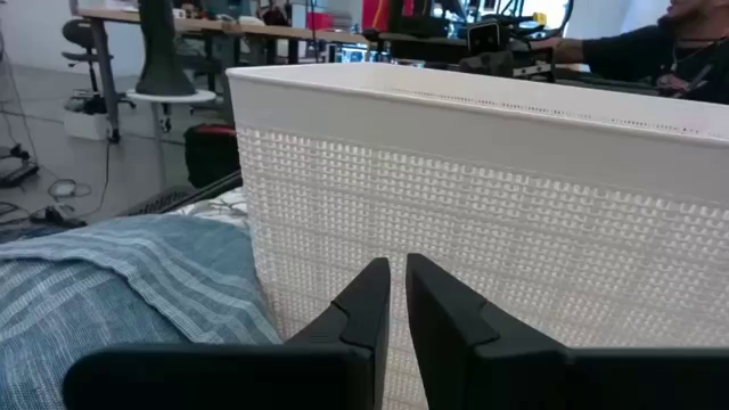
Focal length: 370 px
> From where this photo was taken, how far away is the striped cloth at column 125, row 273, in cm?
Close to 17.8 cm.
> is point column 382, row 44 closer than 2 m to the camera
Yes
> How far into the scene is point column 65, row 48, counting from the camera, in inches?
Maybe 163.7 in.
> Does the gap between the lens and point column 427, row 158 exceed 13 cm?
Yes
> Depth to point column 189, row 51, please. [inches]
It's roughly 124.8 in from the lens.
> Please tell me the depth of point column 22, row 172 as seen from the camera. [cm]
Roughly 221.7 cm from the viewpoint.
